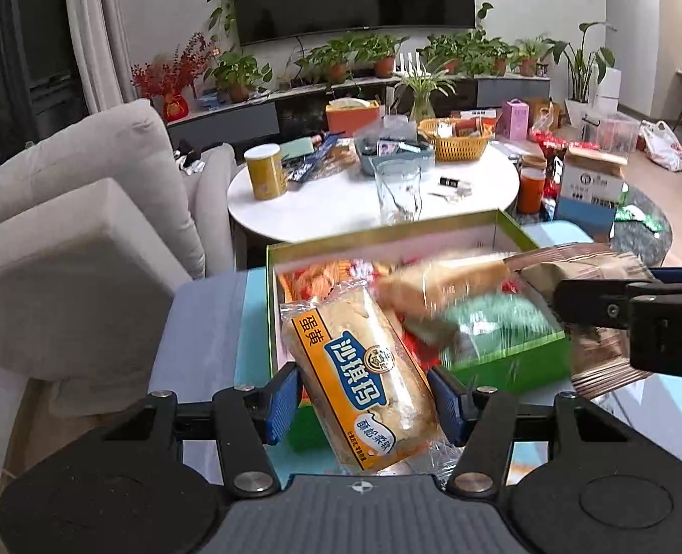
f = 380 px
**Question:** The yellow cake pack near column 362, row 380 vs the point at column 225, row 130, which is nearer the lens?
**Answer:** The yellow cake pack near column 362, row 380.

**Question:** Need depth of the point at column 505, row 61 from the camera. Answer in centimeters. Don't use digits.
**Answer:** Two hundred fourteen centimetres.

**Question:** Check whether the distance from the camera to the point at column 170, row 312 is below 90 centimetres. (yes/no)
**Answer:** Yes.

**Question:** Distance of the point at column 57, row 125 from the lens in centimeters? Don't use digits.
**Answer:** One hundred forty-nine centimetres.

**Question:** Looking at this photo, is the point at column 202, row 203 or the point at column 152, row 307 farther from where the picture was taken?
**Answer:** The point at column 202, row 203.

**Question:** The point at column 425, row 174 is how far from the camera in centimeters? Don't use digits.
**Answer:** Eighty-nine centimetres.

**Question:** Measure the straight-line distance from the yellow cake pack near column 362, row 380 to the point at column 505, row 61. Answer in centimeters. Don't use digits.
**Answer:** Two hundred seventy-eight centimetres.

